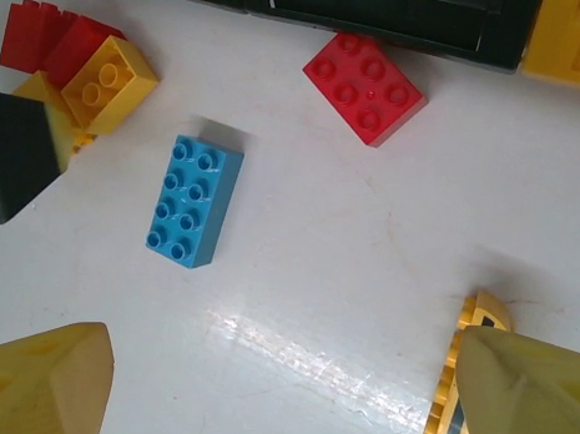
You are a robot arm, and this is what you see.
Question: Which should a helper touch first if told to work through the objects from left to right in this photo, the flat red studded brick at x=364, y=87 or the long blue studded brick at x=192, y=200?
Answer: The long blue studded brick

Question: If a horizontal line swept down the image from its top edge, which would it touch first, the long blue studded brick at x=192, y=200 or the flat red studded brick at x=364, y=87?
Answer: The flat red studded brick

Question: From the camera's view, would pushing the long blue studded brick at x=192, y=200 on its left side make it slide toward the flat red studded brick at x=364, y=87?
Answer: Yes

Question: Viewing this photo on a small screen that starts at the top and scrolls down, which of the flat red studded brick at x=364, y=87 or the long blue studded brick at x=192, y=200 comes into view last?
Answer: The long blue studded brick

